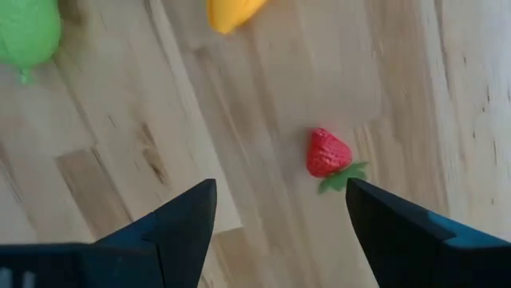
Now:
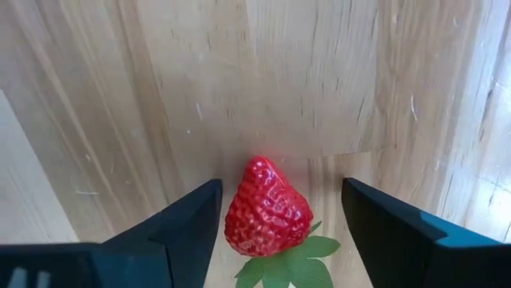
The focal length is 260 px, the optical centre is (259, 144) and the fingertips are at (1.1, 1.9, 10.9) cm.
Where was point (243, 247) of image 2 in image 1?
[316, 174]
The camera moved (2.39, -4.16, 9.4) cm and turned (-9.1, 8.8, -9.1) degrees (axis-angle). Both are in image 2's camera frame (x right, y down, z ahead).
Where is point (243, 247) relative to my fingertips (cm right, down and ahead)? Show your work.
In image 1: (316, 174)
Lens distortion: small
With the camera's turn undone = (316, 174) rotated by (9.1, -8.8, 9.1) degrees = (273, 138)
Disparity in y = 138 - 247 = -109 px
Pixels from centre = 138 - 144 = -6 px
Depth = (focal length × move down - pixels from centre × move ahead) / disparity = (260 × (-4.16) - (-6) × 9.4) / (-109) = (-1081.6 - (-56.4)) / (-109) = -1025.2 / (-109) = 9.4 cm
Right of the camera = (x - centre x) × depth / focal length = (243 - 259) × 9.4 / 260 = -0.6 cm
Down from the camera = (y - centre y) × depth / focal length = (247 - 144) × 9.4 / 260 = 3.7 cm
From the fingertips = (right, down, depth) - fingertips = (-0.6, 3.7, 9.4) - (1.1, 1.9, 10.9) = (-1.7, 1.8, -1.5) cm
Is that point where the fingertips would close? maybe
